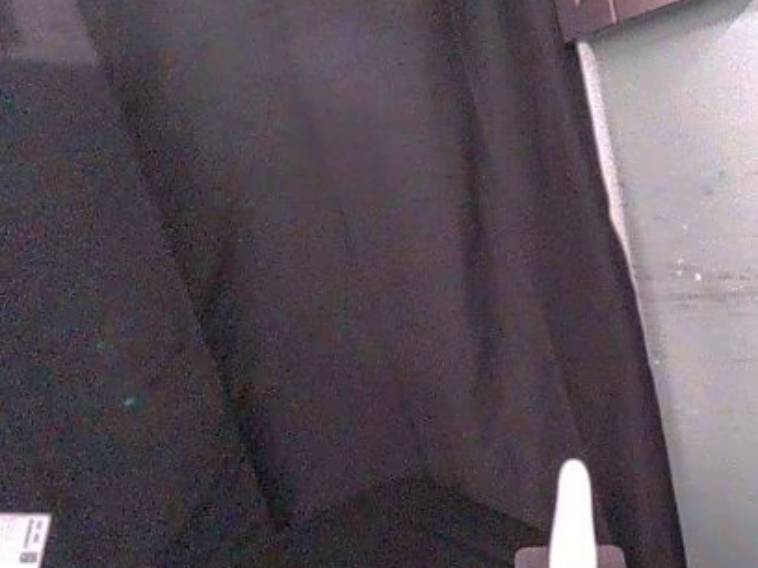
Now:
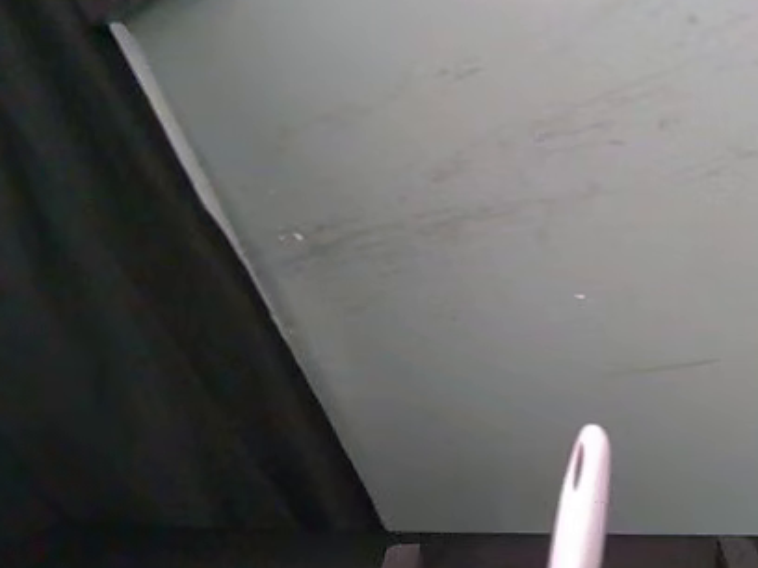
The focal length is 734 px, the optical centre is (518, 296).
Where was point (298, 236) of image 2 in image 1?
[697, 276]
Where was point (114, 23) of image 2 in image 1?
[582, 43]
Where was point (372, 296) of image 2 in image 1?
out of view
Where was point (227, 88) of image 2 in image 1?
[673, 123]
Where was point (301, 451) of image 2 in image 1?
[635, 477]
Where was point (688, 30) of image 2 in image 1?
out of view
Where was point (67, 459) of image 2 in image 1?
[443, 422]
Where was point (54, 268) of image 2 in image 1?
[478, 254]
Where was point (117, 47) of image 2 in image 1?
[579, 65]
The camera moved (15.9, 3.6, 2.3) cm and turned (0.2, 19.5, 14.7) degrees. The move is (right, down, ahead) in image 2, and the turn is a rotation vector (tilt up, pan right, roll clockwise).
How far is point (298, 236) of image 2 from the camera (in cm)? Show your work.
In image 1: (697, 276)
Lens distortion: small
With the camera's turn undone = (697, 276) rotated by (-0.2, -19.5, -14.7) degrees = (436, 267)
Disparity in x = 436 - 298 = 138 px
Pixels from centre = 436 - 518 = -82 px
Depth = (focal length * move right - pixels from centre * move ahead) / disparity = (734 * 15.9 - (-82) * 2.3) / 138 = (11670.6 - (-188.6)) / 138 = 11859.2 / 138 = 85.9 cm
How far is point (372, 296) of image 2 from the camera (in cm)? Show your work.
In image 1: out of view, so can't triangulate
Depth ~ 84.5 cm
